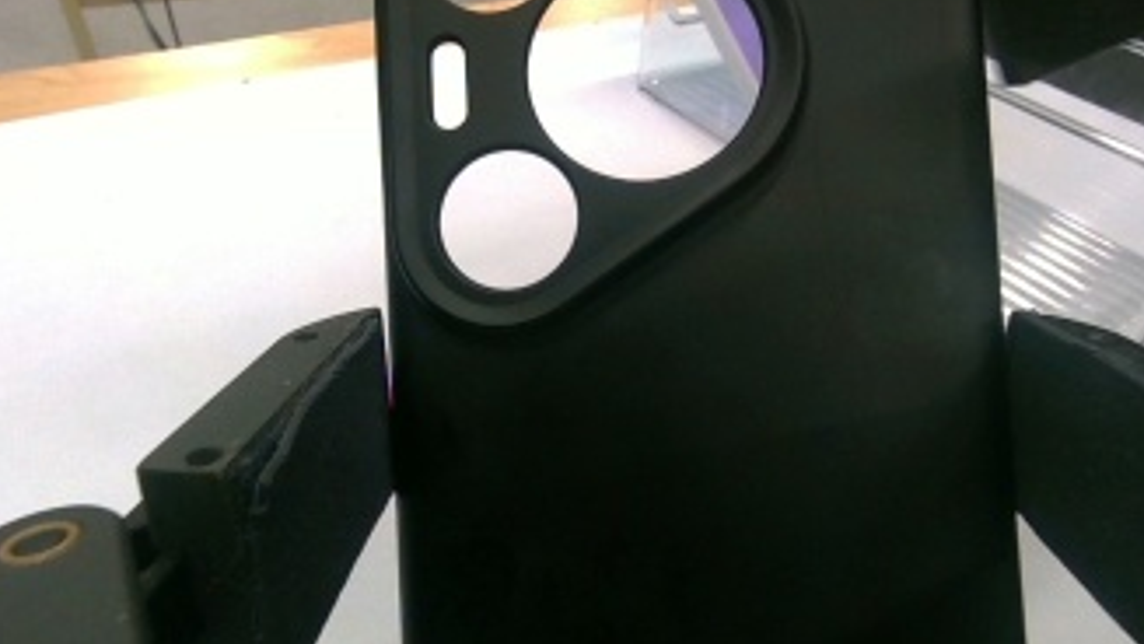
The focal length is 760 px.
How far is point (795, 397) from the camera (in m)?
0.08
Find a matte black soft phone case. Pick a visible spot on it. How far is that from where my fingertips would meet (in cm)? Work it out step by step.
Where the fingertips would meet: at (681, 386), depth ~ 11.2 cm
Matte black soft phone case: at (711, 575), depth ~ 8.0 cm
Ahead = object depth - fingertip depth = 8.0 - 11.2 = -3.2 cm
Right of the fingertips ~ 0.0 cm
Down from the fingertips ~ 1.8 cm
Straight-line distance = sqrt(ahead**2 + right**2 + down**2) = sqrt((-3.2)**2 + 0.0**2 + 1.8**2) = 3.7 cm
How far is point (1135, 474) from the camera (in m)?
0.07
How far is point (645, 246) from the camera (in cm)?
8.2
